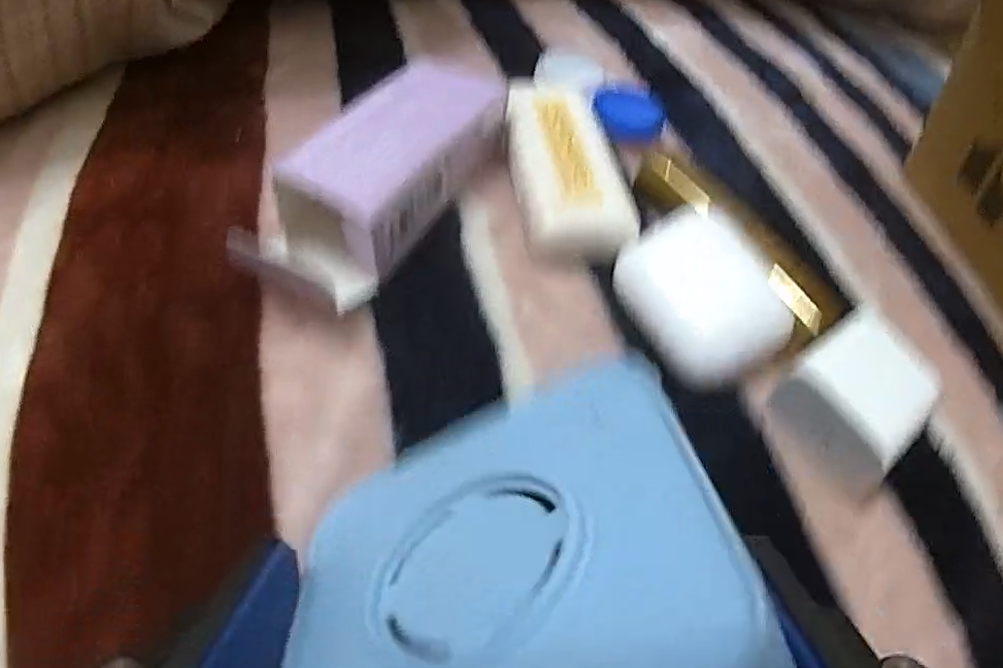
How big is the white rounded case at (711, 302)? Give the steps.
Physical size ≈ 5.5 cm
Opposite edges: (652, 225), (760, 366)
Size in pixels = √((760 − 652)² + (366 − 225)²) = 178 px
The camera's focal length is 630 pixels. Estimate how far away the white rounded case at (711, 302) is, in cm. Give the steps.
Distance from the camera = focal length × physical size / size in pixels = 630 × 5.5 / 178 = 19.5 cm
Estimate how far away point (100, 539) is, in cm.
12.8
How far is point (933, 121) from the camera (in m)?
0.246
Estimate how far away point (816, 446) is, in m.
0.171
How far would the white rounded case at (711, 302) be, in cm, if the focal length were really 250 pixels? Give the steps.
Distance from the camera = focal length × physical size / size in pixels = 250 × 5.5 / 178 = 7.7 cm
